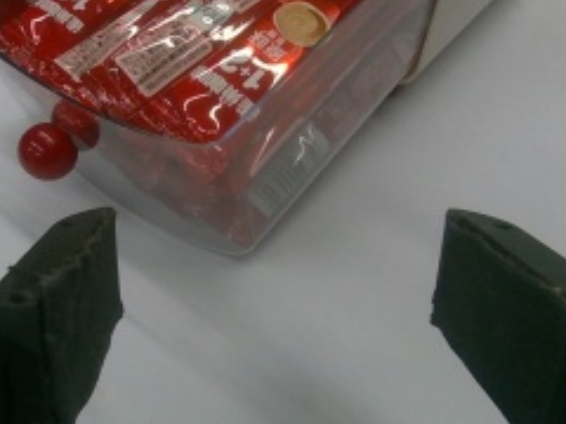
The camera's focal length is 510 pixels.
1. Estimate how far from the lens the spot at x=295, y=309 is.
15.7cm or so.
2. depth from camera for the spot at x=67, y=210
17.5cm, roughly.
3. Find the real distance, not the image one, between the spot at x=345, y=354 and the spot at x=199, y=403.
About 4.4cm apart.
